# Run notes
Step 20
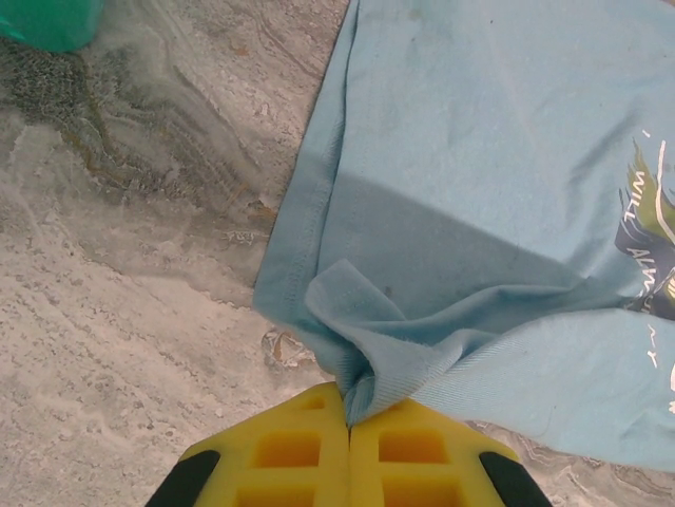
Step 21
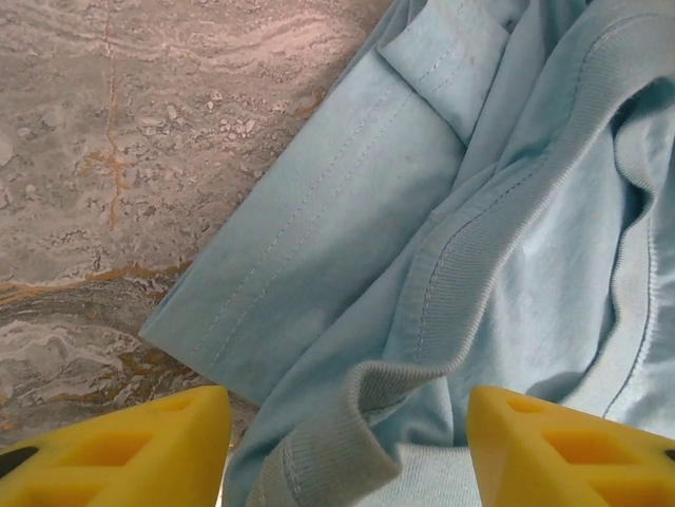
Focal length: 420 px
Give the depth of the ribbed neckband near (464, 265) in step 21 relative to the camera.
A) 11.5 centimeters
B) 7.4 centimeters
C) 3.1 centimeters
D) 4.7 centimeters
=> A
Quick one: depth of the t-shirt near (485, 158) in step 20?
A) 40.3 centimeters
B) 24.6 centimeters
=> B
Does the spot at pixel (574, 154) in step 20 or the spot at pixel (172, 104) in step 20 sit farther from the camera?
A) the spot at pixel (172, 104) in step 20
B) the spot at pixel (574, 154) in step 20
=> B
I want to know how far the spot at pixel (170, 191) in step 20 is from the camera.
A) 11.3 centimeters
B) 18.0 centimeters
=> B
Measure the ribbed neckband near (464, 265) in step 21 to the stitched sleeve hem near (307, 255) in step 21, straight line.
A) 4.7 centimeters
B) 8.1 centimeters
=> A
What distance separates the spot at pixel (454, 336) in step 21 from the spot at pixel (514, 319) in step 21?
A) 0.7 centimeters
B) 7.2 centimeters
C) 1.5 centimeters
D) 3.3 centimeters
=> D
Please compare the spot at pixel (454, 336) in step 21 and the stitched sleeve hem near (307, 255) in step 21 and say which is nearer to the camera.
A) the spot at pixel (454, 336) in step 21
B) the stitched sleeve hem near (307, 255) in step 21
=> A
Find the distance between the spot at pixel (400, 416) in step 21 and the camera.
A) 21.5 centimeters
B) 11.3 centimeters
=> B
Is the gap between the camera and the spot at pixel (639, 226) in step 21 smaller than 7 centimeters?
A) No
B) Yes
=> A
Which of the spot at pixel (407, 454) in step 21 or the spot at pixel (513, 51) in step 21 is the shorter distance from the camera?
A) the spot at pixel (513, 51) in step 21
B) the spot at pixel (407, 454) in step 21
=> B
